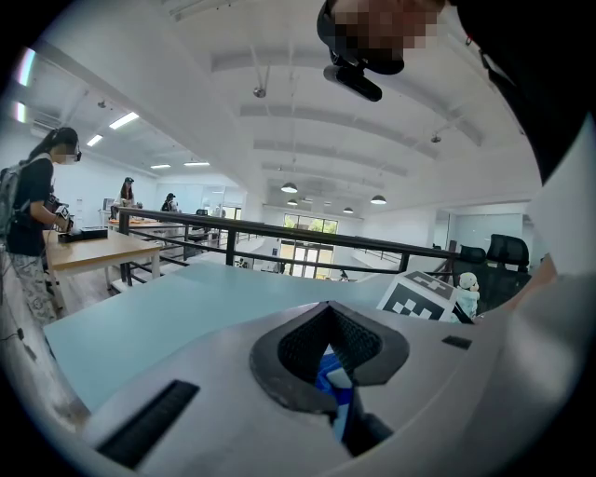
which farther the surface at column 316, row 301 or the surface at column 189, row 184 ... surface at column 189, row 184
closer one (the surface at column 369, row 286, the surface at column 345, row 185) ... surface at column 369, row 286
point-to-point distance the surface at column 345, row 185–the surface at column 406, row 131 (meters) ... 3.3
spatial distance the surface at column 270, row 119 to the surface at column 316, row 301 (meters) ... 4.1
